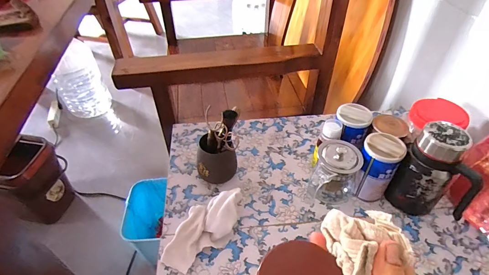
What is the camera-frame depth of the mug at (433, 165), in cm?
49.0
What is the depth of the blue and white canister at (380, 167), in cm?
52.6
